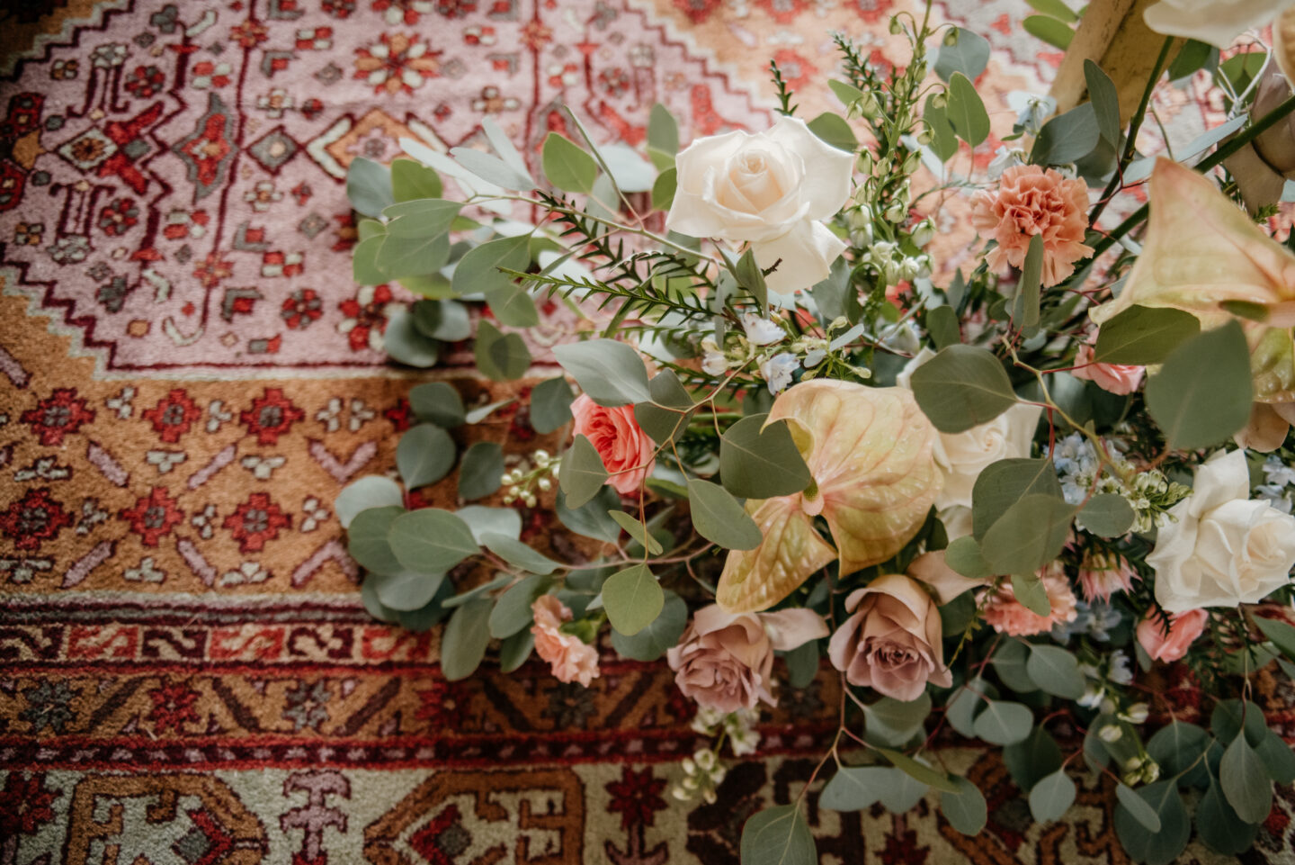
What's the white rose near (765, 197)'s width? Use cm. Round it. 8 centimeters
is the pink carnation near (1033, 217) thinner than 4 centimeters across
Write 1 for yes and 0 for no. 0
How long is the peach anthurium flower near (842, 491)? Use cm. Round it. 12 centimeters
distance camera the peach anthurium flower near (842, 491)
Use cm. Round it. 40 centimeters
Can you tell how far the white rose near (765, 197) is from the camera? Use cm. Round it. 38 centimeters
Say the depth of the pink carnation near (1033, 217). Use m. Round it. 0.39 meters
